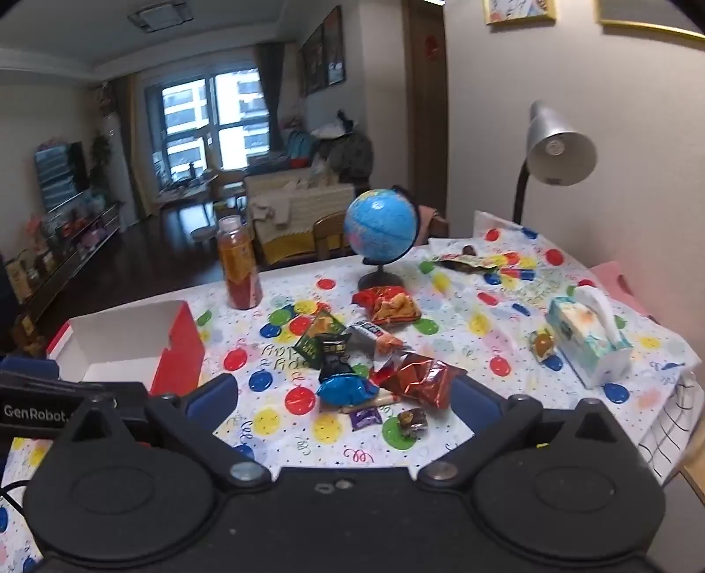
How much distance separates the camera from pixel (308, 399), in inches?
17.3 in.
Camera-to-pixel (573, 354) range, in inches?
16.9 in.
Pixel (308, 399) is how far from pixel (380, 21), in inches?
90.9 in.
